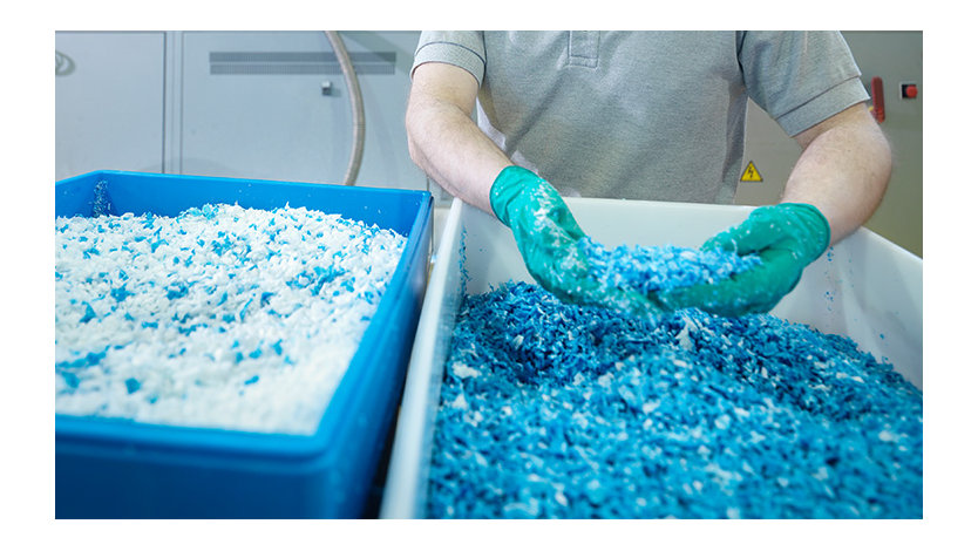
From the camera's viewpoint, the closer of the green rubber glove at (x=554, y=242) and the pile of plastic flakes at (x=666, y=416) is the pile of plastic flakes.
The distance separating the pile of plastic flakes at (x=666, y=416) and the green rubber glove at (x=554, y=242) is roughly 21.1 centimeters.
